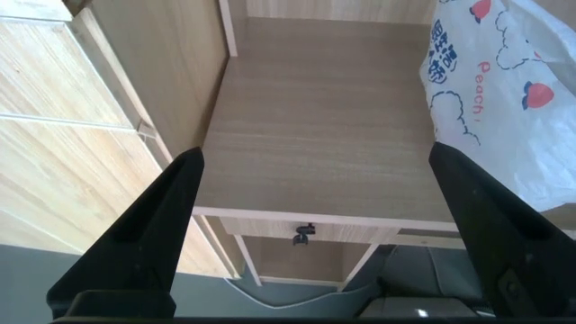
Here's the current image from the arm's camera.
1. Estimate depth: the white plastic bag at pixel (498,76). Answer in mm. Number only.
347
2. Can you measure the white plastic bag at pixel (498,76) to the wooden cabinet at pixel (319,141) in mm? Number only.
246
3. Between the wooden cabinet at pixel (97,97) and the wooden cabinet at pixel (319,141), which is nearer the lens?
wooden cabinet at pixel (97,97)
